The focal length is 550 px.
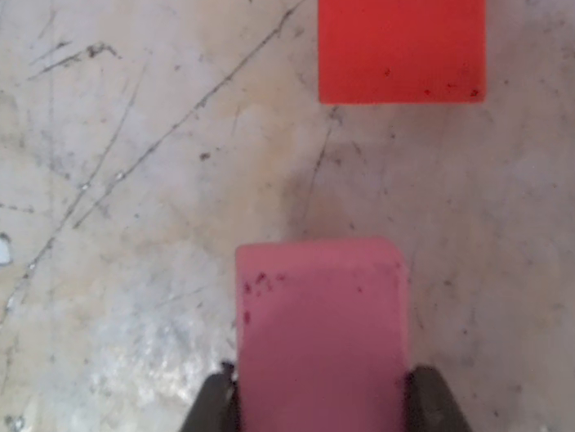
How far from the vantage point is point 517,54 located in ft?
0.34

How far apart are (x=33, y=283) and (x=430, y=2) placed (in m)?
0.10

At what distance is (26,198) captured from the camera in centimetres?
12.4

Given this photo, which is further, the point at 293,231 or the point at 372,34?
the point at 293,231

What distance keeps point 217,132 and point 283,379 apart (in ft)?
0.16

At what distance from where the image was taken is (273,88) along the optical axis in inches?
4.41

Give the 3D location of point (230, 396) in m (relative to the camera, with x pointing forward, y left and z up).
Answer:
(0.093, 0.009, -0.025)

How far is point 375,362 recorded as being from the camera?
9.2 centimetres

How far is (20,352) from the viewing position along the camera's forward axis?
0.13 metres

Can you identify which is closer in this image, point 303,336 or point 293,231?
point 303,336

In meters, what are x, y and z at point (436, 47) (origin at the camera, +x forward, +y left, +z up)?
(0.092, -0.026, 0.028)

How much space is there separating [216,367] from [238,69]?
5.9cm

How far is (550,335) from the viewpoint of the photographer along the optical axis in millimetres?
114

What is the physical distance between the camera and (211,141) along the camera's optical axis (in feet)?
0.38

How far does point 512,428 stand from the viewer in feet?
0.39

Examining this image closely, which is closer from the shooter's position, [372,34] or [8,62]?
[372,34]

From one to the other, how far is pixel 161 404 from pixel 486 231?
0.08 m

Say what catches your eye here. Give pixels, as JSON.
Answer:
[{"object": "pink block", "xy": [323, 300]}]
